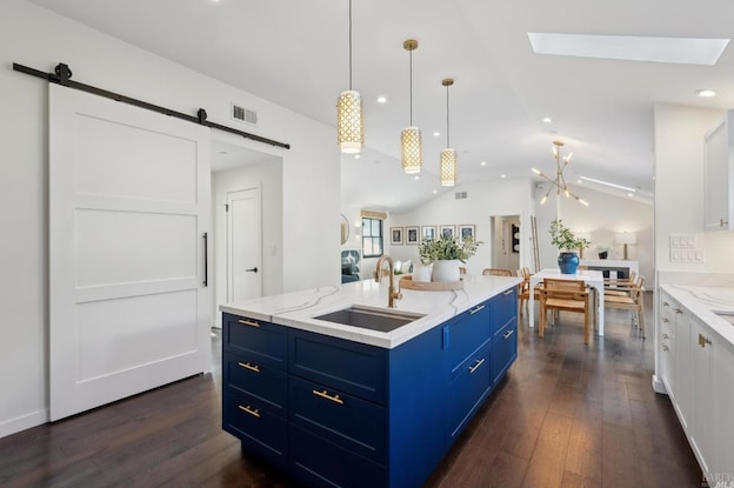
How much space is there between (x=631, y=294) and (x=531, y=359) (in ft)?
7.76

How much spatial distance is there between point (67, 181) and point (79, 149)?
251 millimetres

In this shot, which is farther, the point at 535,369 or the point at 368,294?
the point at 535,369

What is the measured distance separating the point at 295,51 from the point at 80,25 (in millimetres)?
1545

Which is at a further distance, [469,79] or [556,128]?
[556,128]

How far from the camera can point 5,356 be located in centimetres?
228

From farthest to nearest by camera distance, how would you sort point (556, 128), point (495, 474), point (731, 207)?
point (556, 128)
point (731, 207)
point (495, 474)

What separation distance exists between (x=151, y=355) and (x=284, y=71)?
2813 mm

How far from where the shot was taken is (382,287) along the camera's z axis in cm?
295

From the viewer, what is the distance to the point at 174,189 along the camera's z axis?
312 cm

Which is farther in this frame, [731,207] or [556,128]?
[556,128]

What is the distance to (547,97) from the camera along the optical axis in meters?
3.55

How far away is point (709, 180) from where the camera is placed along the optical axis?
2.60m

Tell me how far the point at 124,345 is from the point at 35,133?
1.66 meters

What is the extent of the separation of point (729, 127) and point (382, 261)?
2393 millimetres

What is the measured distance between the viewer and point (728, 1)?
1.56 metres

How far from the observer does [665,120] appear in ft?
9.40

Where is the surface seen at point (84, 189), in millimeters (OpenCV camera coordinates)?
(-2080, -397, 2583)

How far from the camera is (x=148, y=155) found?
9.65 feet

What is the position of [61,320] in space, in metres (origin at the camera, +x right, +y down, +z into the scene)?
(-2.16, 0.54, 2.48)

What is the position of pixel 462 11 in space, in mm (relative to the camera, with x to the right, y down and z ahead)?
(667, -1621, 2448)

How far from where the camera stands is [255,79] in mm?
3464

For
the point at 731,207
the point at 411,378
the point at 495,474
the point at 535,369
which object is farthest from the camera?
the point at 535,369
